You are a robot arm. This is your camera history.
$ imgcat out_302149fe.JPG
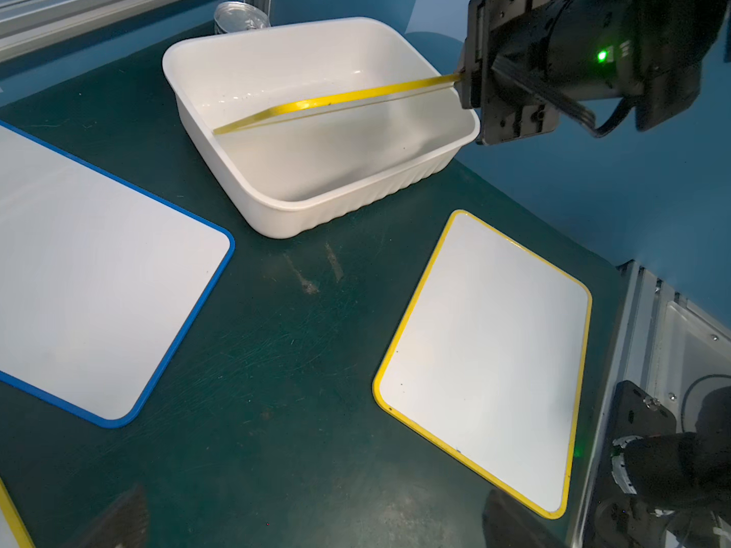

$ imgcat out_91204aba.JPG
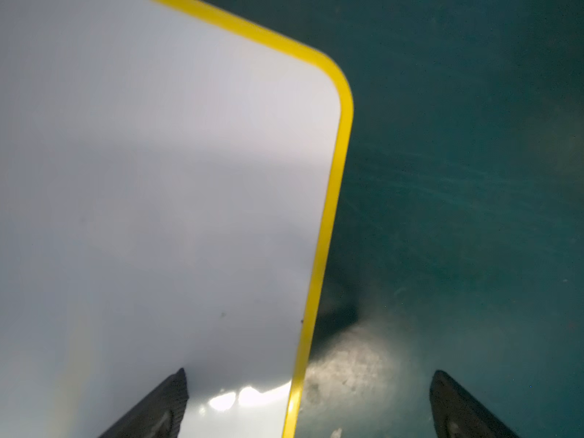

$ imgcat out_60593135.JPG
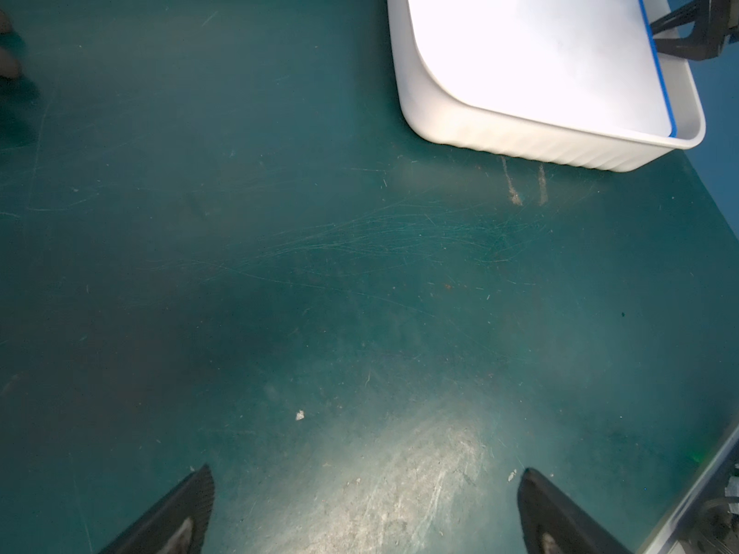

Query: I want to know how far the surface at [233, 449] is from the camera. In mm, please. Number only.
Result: 200
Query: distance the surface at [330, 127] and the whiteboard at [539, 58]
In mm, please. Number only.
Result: 245
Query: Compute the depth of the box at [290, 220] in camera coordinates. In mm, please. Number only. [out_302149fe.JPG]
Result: 330
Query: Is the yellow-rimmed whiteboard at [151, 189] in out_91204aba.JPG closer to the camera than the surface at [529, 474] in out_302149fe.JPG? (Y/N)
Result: Y
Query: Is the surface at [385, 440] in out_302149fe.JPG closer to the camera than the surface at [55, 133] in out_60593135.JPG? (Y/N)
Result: N
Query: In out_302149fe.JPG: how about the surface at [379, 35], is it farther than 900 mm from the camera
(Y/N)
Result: N
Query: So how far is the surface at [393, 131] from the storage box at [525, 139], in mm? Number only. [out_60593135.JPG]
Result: 132
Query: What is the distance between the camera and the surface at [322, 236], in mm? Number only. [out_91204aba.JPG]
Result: 109
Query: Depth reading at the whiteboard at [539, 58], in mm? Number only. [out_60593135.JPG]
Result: 351
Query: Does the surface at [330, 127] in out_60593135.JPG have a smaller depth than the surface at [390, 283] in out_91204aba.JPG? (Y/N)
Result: N
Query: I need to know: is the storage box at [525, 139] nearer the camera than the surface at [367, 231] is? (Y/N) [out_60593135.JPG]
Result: N
